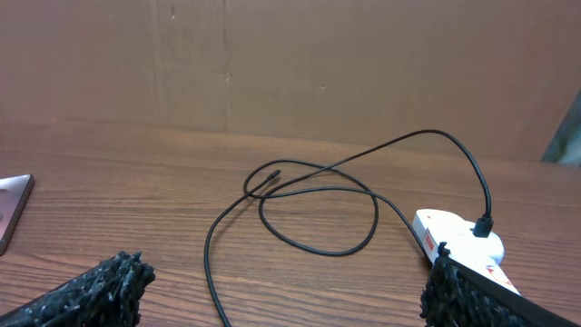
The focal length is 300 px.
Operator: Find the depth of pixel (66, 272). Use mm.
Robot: Approximately 295 mm.
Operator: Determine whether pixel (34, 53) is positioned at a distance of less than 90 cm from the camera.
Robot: Yes
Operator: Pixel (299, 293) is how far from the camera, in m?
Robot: The depth is 0.288 m.
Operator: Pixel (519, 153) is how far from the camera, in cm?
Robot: I'd say 61.7 cm.
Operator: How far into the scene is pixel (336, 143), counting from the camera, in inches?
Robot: Depth: 24.2 in.
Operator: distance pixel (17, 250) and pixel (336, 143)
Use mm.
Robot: About 512 mm, straight-line.
